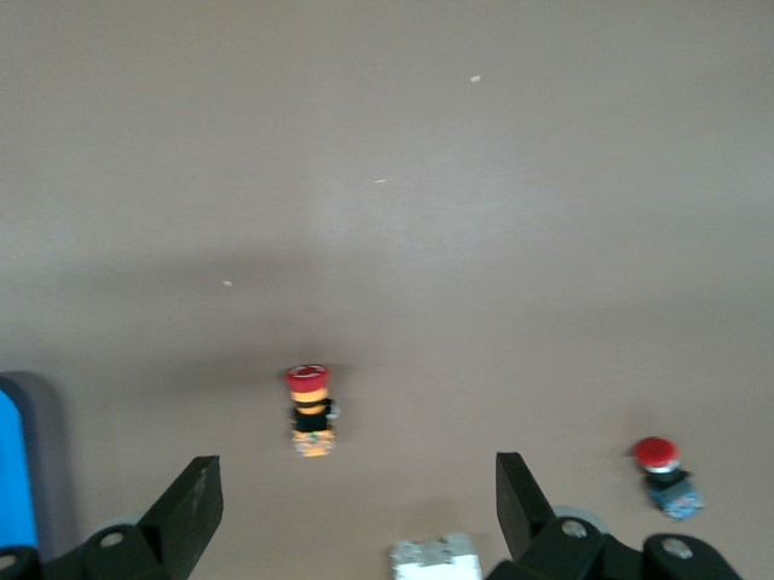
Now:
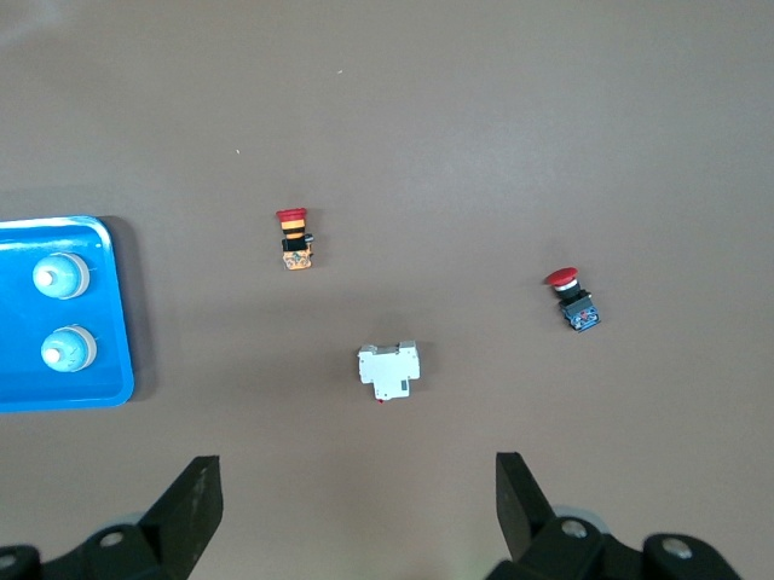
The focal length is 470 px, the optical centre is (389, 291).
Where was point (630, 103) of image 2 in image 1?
[737, 241]
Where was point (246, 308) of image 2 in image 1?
[231, 500]
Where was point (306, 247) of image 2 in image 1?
[328, 426]
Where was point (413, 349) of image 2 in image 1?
[471, 558]
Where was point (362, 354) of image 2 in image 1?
[403, 568]
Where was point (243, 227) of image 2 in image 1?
[231, 389]
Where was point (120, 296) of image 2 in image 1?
[30, 502]
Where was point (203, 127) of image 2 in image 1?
[176, 247]
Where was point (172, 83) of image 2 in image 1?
[129, 182]
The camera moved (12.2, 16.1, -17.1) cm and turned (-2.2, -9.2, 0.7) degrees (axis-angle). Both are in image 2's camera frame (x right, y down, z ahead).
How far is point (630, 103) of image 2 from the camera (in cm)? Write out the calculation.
Same point in image 1: (737, 241)
Lens distortion: small
Without the rotation = (737, 241) rotated by (2.2, 9.2, -0.7) degrees = (873, 208)
Parallax in x = 873 - 630 = 243 px
Pixels from centre = 873 - 389 = 484 px
Depth = (focal length * move right - pixels from centre * move ahead) / parallax = (470 * 12.2 - 484 * (-17.1)) / 243 = (5734 - (-8276.4)) / 243 = 14010.4 / 243 = 57.7 cm
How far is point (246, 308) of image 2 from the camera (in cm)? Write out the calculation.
Same point in image 1: (231, 500)
Lens distortion: small
Without the rotation = (231, 500) rotated by (2.2, 9.2, -0.7) degrees = (315, 473)
Parallax in y = 473 - 308 = 165 px
Pixels from centre = 473 - 291 = 182 px
Depth = (focal length * move down - pixels from centre * move ahead) / parallax = (470 * 16.1 - 182 * (-17.1)) / 165 = (7567 - (-3112.2)) / 165 = 10679.2 / 165 = 64.7 cm
